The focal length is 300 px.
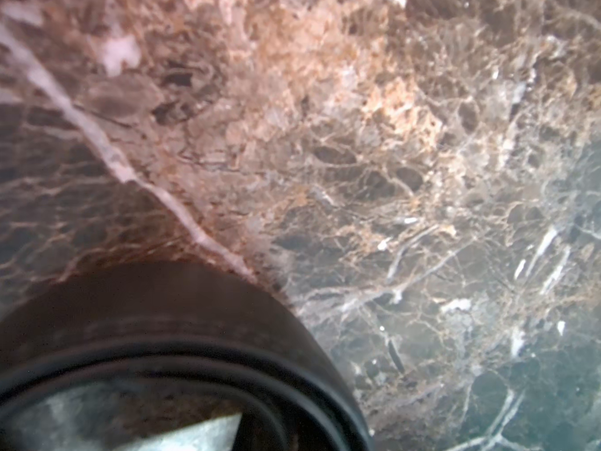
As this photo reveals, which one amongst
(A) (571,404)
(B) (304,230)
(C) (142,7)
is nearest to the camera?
(C) (142,7)

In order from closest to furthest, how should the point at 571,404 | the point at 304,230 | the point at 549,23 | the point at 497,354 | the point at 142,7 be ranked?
the point at 142,7, the point at 304,230, the point at 549,23, the point at 497,354, the point at 571,404

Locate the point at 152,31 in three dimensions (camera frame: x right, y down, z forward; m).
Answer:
(-0.034, -0.042, 0.066)

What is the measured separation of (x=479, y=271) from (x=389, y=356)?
4.9 centimetres

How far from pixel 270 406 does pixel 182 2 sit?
88 millimetres

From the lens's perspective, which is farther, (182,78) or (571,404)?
(571,404)

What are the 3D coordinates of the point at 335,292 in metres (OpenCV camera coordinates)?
(0.011, 0.021, 0.101)

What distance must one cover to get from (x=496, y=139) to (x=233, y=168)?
98 mm

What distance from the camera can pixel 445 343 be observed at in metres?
0.127

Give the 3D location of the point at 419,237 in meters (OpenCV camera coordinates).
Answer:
(0.042, 0.004, 0.111)

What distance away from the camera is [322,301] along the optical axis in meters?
0.100

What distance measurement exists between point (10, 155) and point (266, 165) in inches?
2.29

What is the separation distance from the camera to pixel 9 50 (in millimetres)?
57

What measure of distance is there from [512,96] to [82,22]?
5.32 inches

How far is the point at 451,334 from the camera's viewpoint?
0.127 metres

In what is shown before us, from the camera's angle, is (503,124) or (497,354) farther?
(497,354)

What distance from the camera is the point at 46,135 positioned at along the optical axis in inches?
2.43

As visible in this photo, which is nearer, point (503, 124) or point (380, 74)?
point (380, 74)

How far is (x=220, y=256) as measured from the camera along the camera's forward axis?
0.083 m

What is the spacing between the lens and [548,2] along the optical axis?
11.4cm

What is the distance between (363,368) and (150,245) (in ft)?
0.276

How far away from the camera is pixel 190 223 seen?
0.078 m

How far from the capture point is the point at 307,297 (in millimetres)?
97
